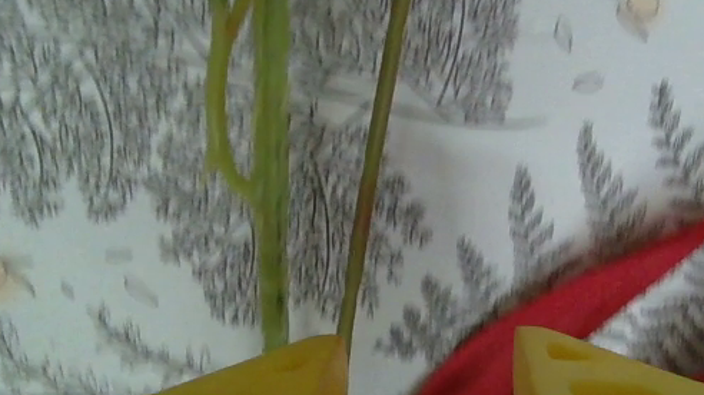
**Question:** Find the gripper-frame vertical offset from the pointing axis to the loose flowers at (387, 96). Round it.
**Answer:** 3 centimeters up

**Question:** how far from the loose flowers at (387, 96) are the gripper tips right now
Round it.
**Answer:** roughly 6 centimeters

